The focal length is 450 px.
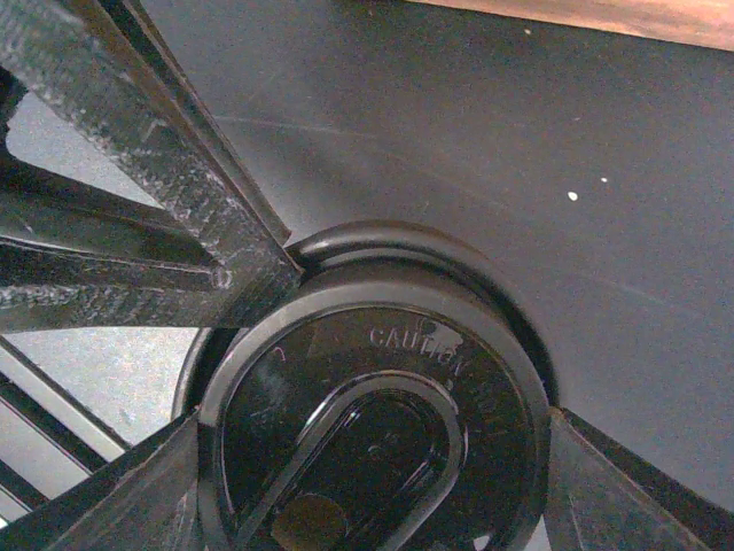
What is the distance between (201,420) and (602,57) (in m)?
0.231

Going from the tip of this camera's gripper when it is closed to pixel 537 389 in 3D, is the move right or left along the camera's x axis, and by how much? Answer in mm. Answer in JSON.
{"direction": "right", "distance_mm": 32}

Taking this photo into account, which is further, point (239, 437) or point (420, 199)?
point (420, 199)

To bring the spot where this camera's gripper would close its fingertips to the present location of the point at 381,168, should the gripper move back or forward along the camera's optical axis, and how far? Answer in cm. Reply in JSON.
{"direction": "forward", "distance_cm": 11.0}

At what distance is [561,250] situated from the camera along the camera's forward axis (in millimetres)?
212

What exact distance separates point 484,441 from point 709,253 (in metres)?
0.197

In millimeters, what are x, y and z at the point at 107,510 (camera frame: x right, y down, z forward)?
(-35, 32, 62)

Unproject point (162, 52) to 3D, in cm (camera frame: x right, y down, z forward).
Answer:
(-3.8, -4.3, 8.5)

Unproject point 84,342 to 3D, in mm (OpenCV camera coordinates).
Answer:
(-125, 29, 199)

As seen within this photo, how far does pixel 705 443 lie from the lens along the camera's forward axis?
221mm

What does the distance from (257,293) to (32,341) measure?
0.171 meters

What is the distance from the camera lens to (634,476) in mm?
64

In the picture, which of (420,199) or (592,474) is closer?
(592,474)

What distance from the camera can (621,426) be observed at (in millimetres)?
217

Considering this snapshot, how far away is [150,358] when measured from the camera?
0.201m

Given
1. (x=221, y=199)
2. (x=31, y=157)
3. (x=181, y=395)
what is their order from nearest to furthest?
(x=221, y=199) < (x=181, y=395) < (x=31, y=157)

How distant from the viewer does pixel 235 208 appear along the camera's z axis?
0.240 feet

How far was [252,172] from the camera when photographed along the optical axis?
7.94 inches

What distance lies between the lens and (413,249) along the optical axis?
0.095 metres

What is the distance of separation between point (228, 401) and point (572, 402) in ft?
0.602

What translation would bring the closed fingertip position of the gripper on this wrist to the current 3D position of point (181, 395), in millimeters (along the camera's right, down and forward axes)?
(-43, -7, 5)

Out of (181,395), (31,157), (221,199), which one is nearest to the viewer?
(221,199)

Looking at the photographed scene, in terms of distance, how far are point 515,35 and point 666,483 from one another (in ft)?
0.672

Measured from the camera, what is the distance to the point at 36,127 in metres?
0.195

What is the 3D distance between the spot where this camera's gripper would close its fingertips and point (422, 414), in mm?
12

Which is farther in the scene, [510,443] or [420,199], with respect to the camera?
[420,199]

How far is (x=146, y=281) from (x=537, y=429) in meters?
0.080
